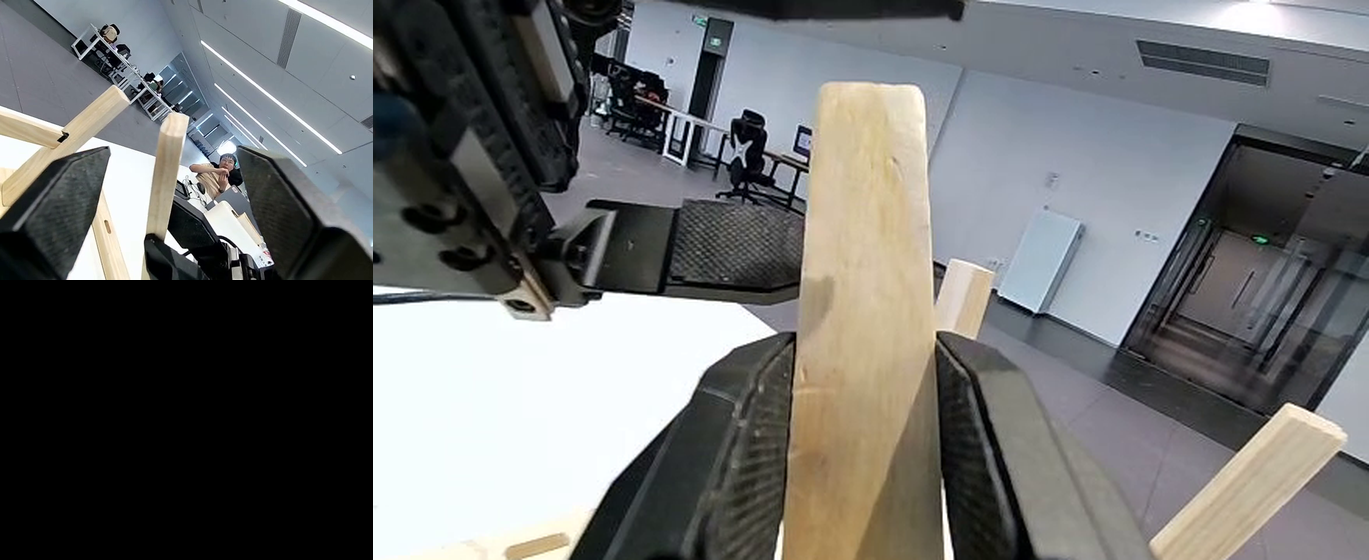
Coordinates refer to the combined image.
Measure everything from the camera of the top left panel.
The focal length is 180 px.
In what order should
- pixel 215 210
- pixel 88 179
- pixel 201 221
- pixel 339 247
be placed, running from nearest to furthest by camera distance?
pixel 339 247 → pixel 88 179 → pixel 201 221 → pixel 215 210

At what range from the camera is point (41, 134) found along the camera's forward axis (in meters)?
0.200

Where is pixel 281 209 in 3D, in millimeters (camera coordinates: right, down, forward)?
(33, 21, 61)

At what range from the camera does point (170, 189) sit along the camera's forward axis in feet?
0.333

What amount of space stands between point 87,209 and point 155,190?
3.7 centimetres

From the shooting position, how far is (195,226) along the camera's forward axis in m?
0.180

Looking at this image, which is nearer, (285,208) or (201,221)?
(285,208)

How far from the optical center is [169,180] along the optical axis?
9.8cm

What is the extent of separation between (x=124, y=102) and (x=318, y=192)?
0.216 meters

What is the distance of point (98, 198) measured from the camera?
8.4 centimetres

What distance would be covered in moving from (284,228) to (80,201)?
74 mm

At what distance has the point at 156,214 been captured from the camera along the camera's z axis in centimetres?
10.9

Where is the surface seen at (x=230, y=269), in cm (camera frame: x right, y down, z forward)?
(4.9, 13.0, 19.0)

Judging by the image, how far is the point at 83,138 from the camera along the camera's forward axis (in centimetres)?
22.0

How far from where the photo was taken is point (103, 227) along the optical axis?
0.334 meters

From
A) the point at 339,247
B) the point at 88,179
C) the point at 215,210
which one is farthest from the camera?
the point at 215,210

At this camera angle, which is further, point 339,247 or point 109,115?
point 109,115

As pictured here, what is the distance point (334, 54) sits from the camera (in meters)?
1.868

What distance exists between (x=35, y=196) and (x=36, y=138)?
0.195 metres

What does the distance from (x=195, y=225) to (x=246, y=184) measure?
0.113 m

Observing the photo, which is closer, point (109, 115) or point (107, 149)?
point (107, 149)

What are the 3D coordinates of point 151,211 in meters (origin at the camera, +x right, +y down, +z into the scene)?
(-0.021, 0.039, 0.109)

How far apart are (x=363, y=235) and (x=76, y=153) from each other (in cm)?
9.8
